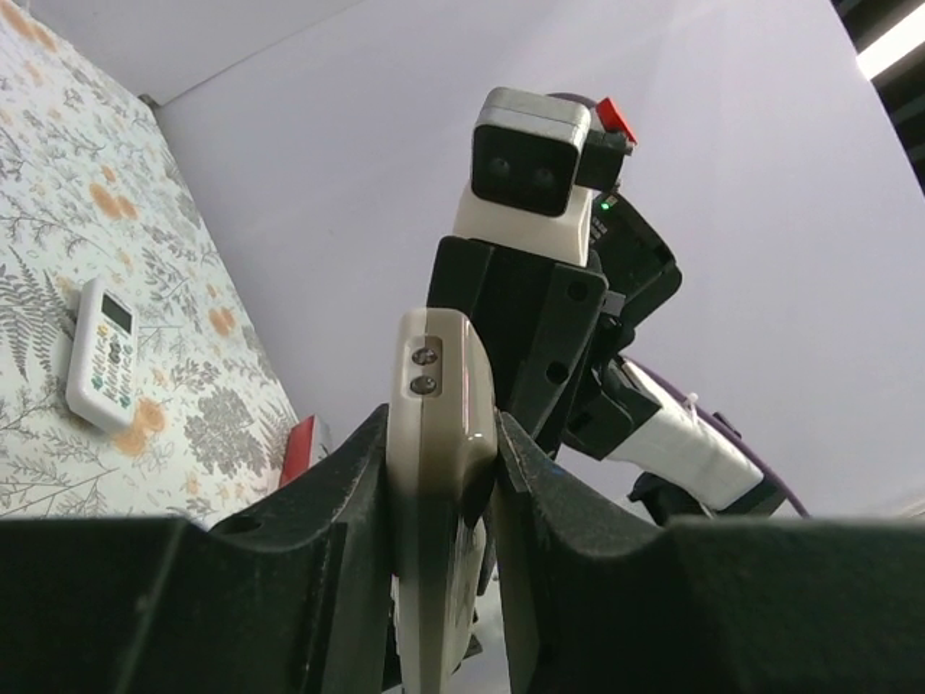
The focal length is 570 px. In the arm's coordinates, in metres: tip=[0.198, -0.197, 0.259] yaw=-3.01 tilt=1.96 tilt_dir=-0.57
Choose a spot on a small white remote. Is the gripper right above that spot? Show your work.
Small white remote: pixel (101, 376)
Where the gripper would land: left of the image
Error right in the image ≈ -0.125 m (measured in the arm's xy plane; from this camera angle, the point appears right of the landing spot)
Error up in the image ≈ 0.235 m
Image right, in the arm's axes = (cos(yaw), sin(yaw)) = (cos(-3.01), sin(-3.01)) = (-0.991, -0.131)
Image up, in the arm's axes = (-sin(yaw), cos(yaw)) = (0.131, -0.991)
Move = error right * image right + error up * image up = -0.125 * (-0.991, -0.131) + 0.235 * (0.131, -0.991) = (0.155, -0.217) m
New position = tip + move = (0.198, -0.197) + (0.155, -0.217) = (0.353, -0.414) m
Distance to move = sqrt(0.155^2 + (-0.217)^2) = 0.267 m
Lined up (within 0.02 m)? 0.267 >= 0.02, so no
